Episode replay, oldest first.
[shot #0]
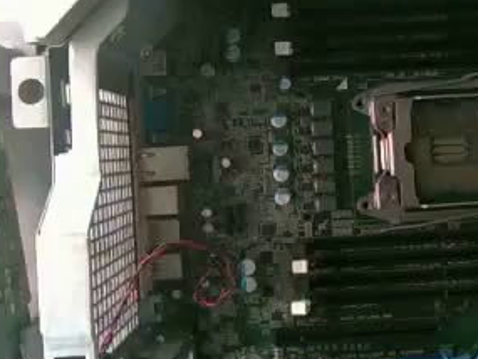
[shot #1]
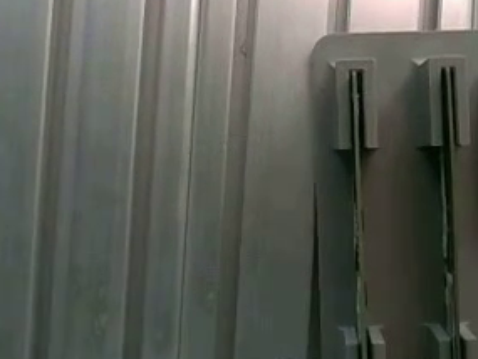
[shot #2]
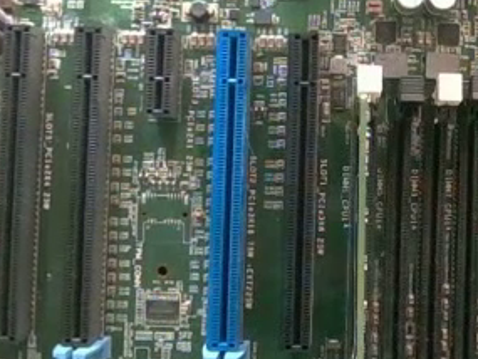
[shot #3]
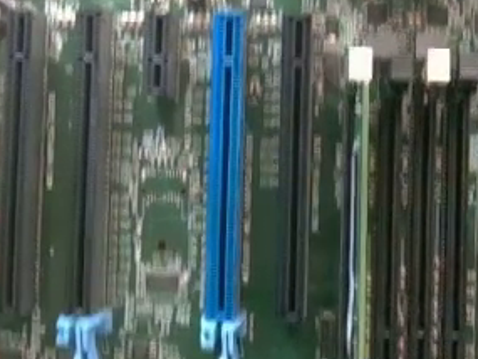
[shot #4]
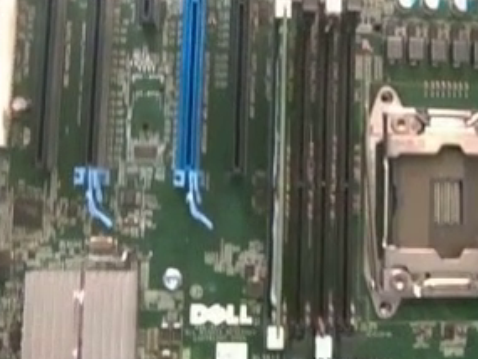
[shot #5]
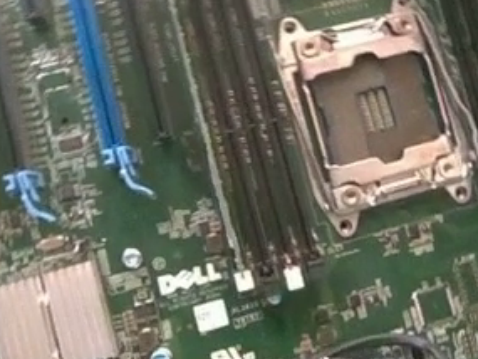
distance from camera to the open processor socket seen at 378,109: 30 cm
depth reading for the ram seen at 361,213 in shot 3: 19 cm
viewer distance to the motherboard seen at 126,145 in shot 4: 29 cm
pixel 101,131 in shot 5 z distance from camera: 29 cm
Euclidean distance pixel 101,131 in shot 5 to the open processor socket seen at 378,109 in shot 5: 12 cm
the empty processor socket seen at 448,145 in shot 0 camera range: 35 cm
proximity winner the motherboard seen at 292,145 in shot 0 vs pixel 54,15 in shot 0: pixel 54,15 in shot 0
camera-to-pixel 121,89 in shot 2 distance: 20 cm
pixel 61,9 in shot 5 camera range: 30 cm
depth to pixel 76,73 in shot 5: 30 cm
